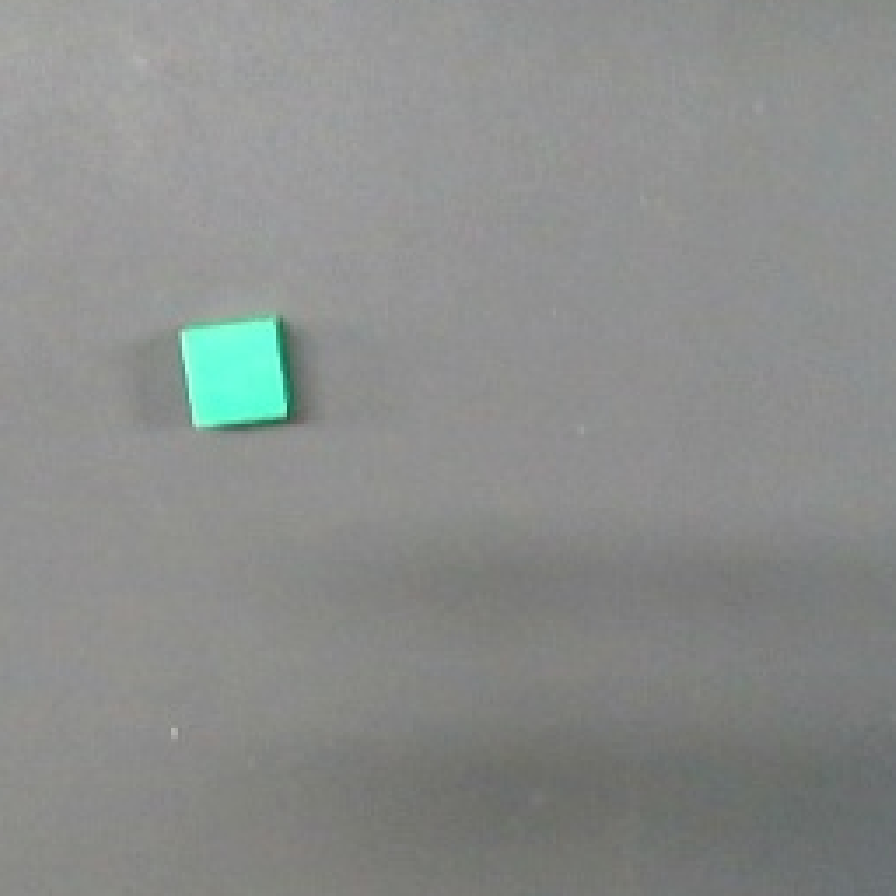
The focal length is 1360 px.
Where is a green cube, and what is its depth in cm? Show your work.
Position in the image: (236, 358)
Endpoints: (230, 324), (241, 424)
Size in the image = √((241 - 230)² + (424 - 324)²) = 101 px
Real size ≈ 3.8 cm
Depth = focal length · real size / size in the image = 1360 · 3.8 / 101 = 51.2 cm
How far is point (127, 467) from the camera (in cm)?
55.1
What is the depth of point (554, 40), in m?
0.503
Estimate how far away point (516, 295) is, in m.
0.530
